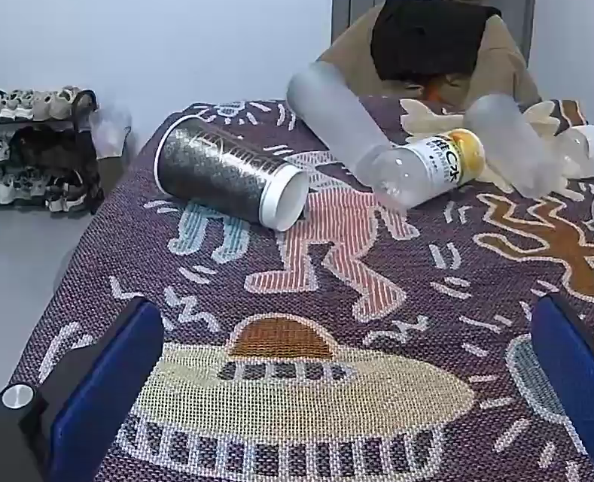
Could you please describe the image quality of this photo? The scene is evenly lit and fairly clear, though fine details look a little soft.
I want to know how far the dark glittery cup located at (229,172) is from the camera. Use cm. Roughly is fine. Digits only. 41
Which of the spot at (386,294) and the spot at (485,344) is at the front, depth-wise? spot at (485,344)
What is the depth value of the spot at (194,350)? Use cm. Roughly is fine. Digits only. 31
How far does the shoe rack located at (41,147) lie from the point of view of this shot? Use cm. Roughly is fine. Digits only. 177
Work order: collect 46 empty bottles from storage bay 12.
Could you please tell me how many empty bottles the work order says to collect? 46 bottles
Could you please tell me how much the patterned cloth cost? The photo can't show its price.
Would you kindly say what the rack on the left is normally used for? Storing shoes
